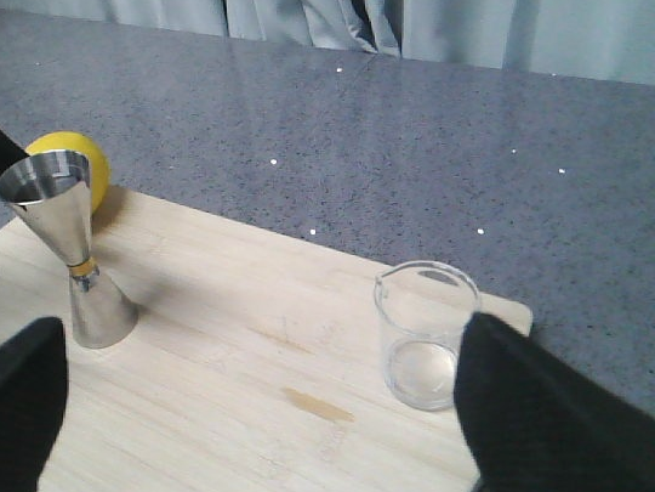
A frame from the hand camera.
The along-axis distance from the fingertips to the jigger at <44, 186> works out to 20.0 cm.
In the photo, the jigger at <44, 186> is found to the left of the gripper.
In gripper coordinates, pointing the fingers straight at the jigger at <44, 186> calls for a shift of 11.8 cm left and 3.5 cm down.
